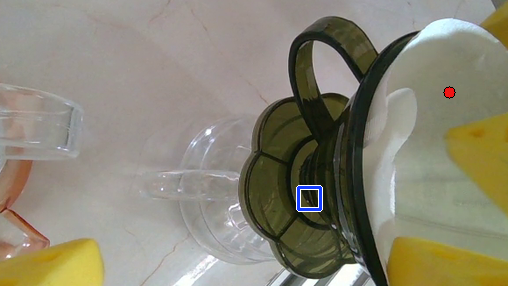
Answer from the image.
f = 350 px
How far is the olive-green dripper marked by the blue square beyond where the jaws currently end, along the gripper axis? 0.07 m
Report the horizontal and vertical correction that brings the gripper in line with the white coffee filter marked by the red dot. right: 0.07 m and up: 0.03 m
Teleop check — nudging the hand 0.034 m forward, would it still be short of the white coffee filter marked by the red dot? yep
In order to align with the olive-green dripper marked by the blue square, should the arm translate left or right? right
